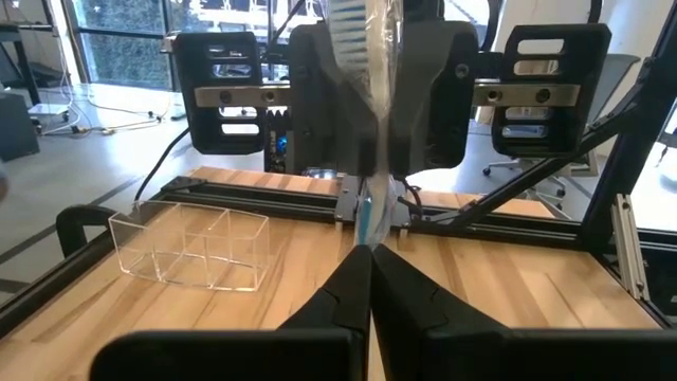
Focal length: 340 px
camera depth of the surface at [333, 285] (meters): 0.075
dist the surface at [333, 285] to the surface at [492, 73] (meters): 0.132
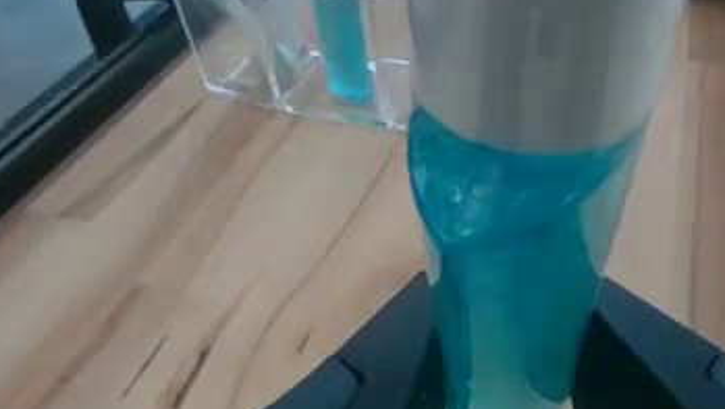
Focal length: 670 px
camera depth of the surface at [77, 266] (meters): 0.322
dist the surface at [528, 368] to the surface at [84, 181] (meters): 0.333
